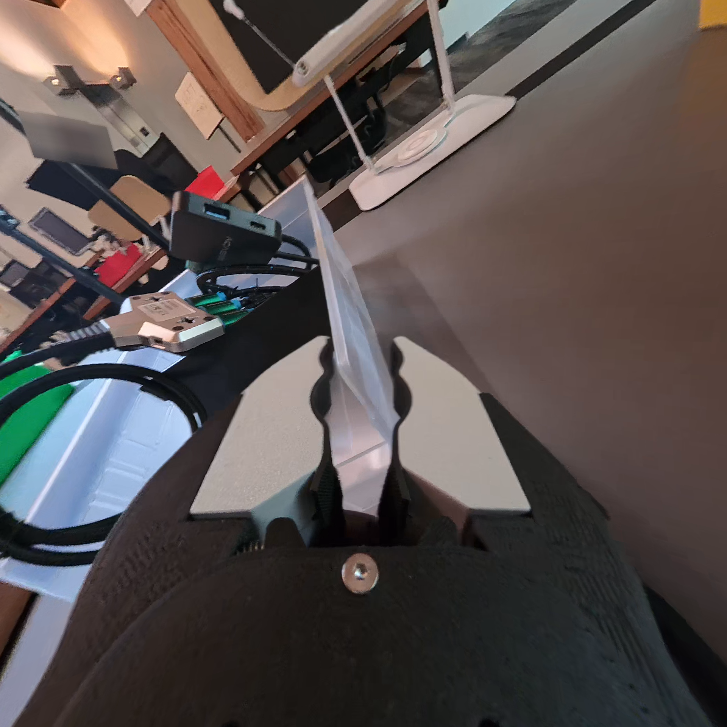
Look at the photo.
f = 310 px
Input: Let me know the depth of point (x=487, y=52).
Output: about 2.865 metres
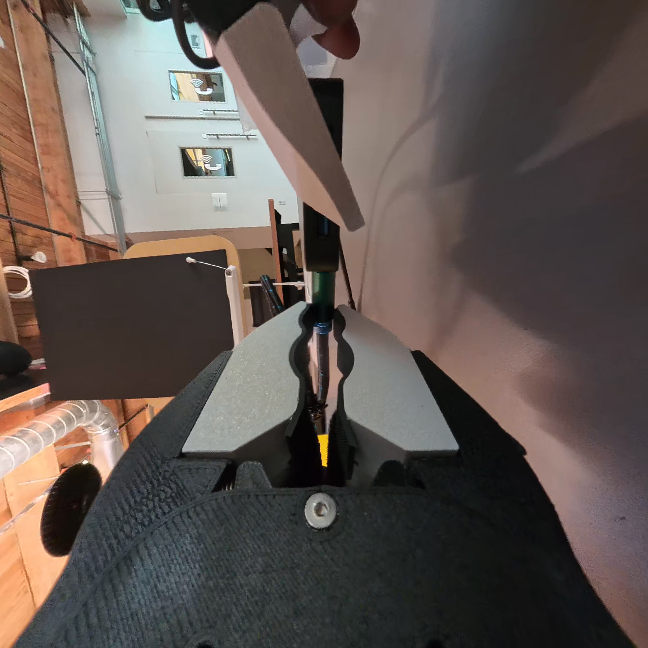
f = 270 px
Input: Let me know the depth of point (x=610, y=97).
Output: about 0.065 metres
